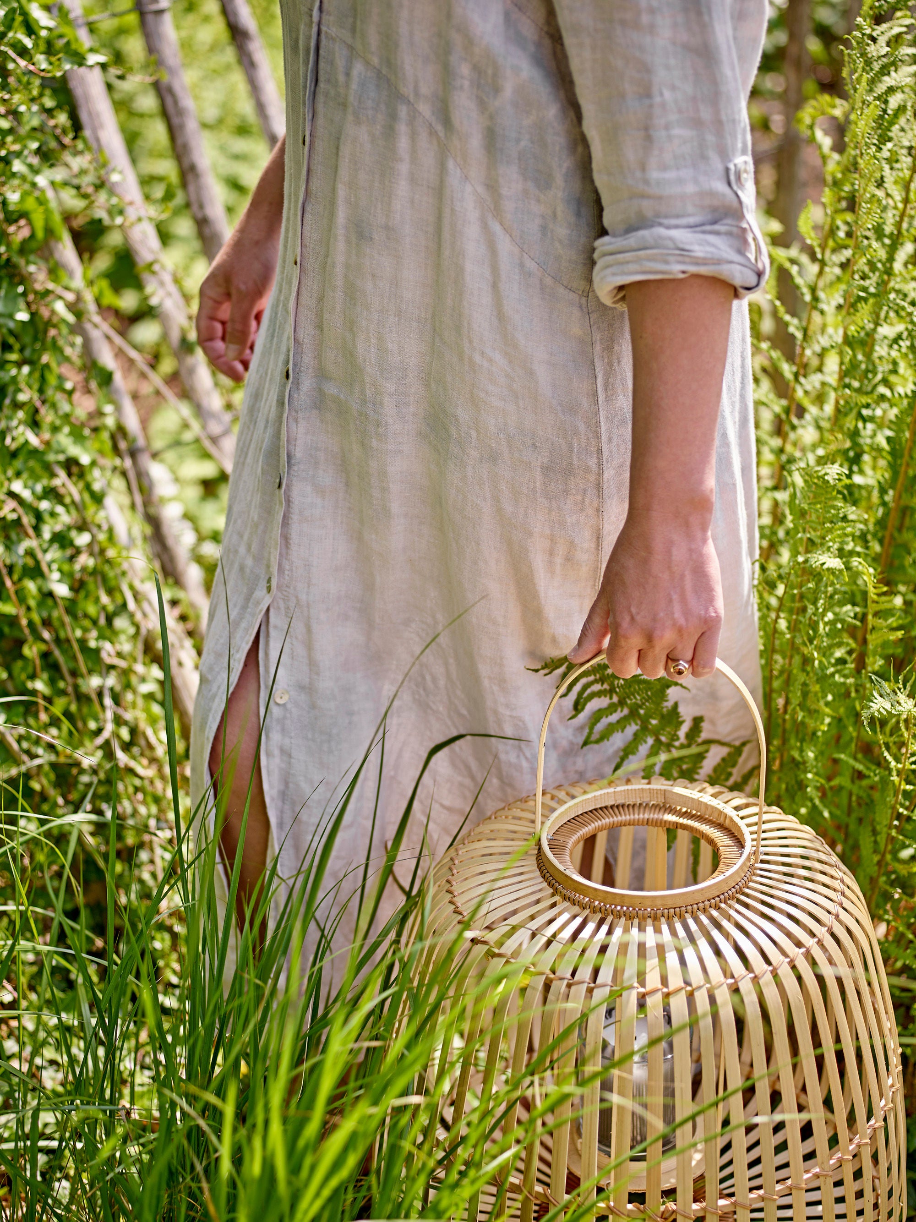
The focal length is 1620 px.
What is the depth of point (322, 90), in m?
1.33
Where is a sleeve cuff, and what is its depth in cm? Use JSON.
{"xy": [688, 248], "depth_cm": 118.3}
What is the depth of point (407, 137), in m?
1.30
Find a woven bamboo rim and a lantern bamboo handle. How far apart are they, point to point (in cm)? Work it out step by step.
Woven bamboo rim: at (647, 815), depth ≈ 137.5 cm
Lantern bamboo handle: at (721, 670), depth ≈ 139.0 cm
Difference in the image plane ≈ 13.9 cm
Depth difference = 139.0 − 137.5 = 1.5 cm
Total distance = √(difference in the image plane² + depth difference²) = √(13.9² + 1.5²) = 14.0 cm
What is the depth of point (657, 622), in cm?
127.0
